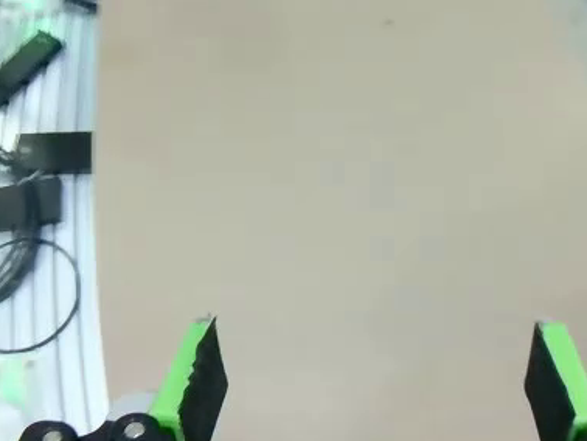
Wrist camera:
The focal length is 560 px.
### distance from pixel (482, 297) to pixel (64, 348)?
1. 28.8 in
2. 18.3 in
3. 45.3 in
2.

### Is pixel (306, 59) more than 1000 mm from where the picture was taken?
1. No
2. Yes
1.

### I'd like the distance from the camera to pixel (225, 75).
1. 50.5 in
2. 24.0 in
2.

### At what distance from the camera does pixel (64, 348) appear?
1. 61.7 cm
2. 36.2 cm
1.

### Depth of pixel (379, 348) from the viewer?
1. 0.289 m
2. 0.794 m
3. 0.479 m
3.

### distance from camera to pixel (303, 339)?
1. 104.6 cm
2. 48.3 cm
2.

